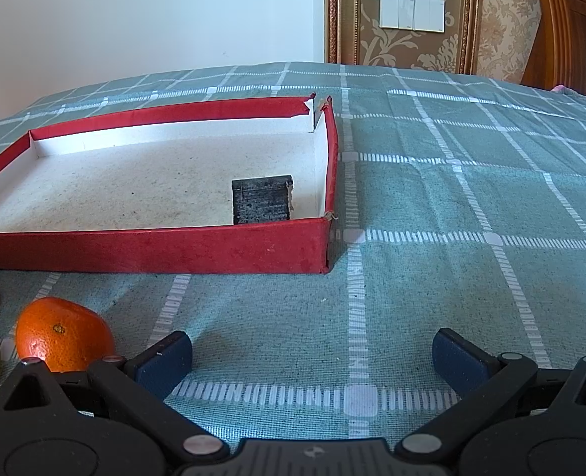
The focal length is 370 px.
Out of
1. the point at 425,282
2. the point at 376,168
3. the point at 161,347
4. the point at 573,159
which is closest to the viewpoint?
the point at 161,347

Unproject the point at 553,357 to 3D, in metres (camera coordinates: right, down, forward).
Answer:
(0.123, 0.057, 0.139)

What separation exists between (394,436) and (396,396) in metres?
0.02

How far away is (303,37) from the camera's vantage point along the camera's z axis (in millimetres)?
838

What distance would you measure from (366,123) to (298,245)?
23.3 cm

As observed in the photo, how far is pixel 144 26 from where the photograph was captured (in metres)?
0.74

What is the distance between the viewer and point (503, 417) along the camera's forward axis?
0.06 m

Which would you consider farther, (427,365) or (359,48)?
(359,48)

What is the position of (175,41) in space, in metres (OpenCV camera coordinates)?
(-0.288, -0.474, 0.785)

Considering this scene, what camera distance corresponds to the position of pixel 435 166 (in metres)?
0.29

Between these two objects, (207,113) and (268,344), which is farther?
(207,113)

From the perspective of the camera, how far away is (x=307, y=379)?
143 millimetres

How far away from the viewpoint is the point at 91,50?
744 millimetres

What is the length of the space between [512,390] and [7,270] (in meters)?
0.28

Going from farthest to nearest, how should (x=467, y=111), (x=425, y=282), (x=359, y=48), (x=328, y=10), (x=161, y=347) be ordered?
1. (x=359, y=48)
2. (x=328, y=10)
3. (x=467, y=111)
4. (x=425, y=282)
5. (x=161, y=347)

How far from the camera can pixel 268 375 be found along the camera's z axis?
146 millimetres

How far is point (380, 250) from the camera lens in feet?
0.68

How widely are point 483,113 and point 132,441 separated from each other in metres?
0.48

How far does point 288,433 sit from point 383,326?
0.216ft

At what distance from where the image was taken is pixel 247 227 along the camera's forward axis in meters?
0.17

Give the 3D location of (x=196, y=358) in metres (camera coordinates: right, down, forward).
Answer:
(-0.043, 0.052, 0.154)

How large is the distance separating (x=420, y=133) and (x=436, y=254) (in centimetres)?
18.9

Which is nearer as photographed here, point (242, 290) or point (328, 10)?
point (242, 290)
